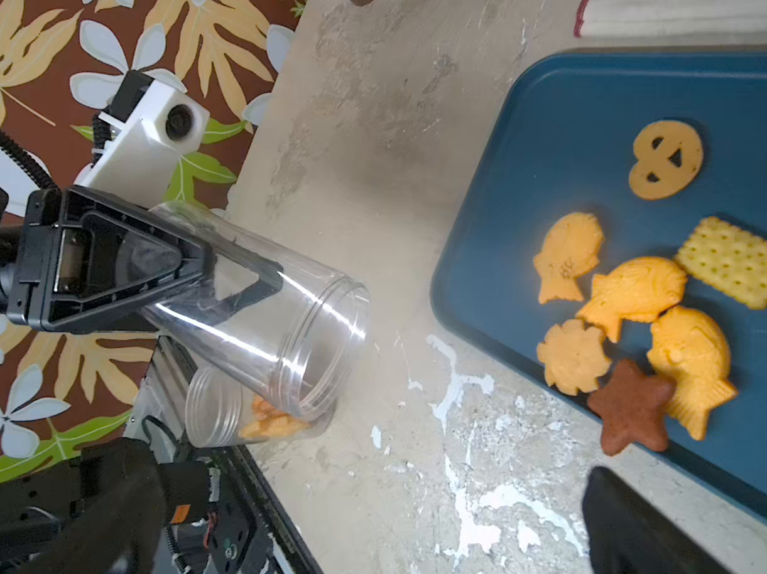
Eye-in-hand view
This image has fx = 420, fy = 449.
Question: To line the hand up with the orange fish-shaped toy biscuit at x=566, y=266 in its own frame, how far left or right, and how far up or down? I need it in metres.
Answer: Right by 0.13 metres / down by 0.05 metres.

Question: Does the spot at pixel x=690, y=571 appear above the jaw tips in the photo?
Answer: No.

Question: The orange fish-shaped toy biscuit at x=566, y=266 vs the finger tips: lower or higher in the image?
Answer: Higher.

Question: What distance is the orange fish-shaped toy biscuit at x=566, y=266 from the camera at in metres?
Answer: 0.29 metres.

